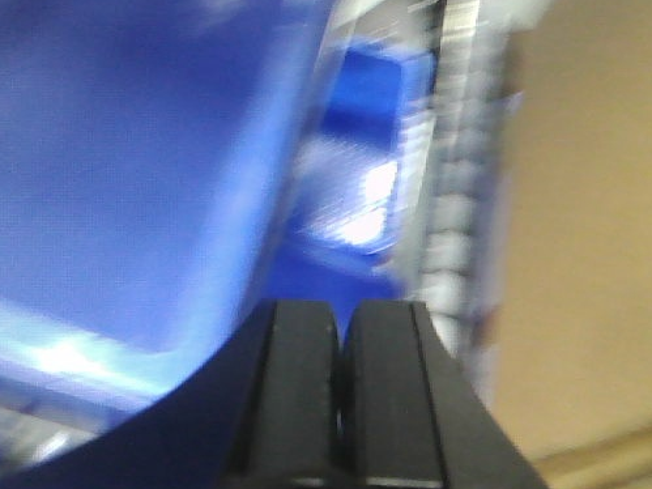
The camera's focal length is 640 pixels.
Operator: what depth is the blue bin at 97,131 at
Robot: It's roughly 41.7 centimeters from the lens.
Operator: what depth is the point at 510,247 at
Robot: It's roughly 39.4 centimeters from the lens.
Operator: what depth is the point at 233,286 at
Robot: It's roughly 34.6 centimeters from the lens.
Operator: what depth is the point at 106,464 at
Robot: It's roughly 7.0 centimeters from the lens.
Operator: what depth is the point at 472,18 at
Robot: It's roughly 62.0 centimeters from the lens.
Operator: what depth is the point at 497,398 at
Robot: It's roughly 35.0 centimeters from the lens.
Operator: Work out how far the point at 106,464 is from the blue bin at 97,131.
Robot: 38.1 centimeters
